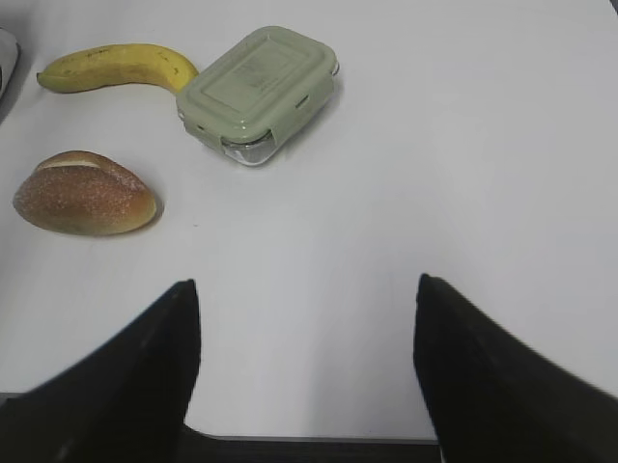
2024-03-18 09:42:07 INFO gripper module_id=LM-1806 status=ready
Who's closer to the camera, the spot at 283,231 or the spot at 473,84?
spot at 283,231
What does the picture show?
A robot gripper's view of a white table with a banana, a bread roll and a pale green box on it.
How far do you reckon the bread at 84,194 is from the spot at 473,84? In cm, please. Number only.
37.1
Give me the depth of the spot at 126,416. In cm, please. Number only.
7.5
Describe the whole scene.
A white tabletop holds a banana, a bread roll and a closed, pale green box that looks like a lunch box, all toward the upper left. Two dark gripper fingers reach in from the bottom, with nothing between them. Part of a whitish object shows at the upper left edge.
closer one? the spot at 451,429 / the bread at 84,194
spot at 451,429
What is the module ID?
The module ID is LM-1806.
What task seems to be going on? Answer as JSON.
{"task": "possibly packing food into a lunch box", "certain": false}
